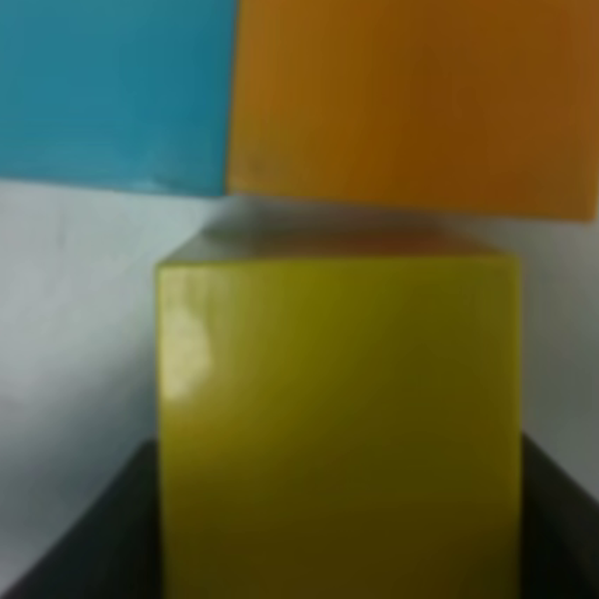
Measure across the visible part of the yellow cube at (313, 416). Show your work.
Physical span ≈ 4.0 cm
Opposite edges: (161, 416), (519, 416)
Span in pixels = 519 - 161 = 358 px
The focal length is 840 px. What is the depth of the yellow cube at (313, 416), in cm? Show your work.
Depth = focal length × physical span / span in pixels = 840 × 4.0 / 358 = 9.4 cm
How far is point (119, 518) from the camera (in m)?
0.094
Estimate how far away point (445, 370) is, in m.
0.093
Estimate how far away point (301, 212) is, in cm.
12.6
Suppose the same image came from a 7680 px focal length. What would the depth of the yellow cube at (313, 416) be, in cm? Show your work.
Depth = focal length × physical span / span in pixels = 7680 × 4.0 / 358 = 85.8 cm
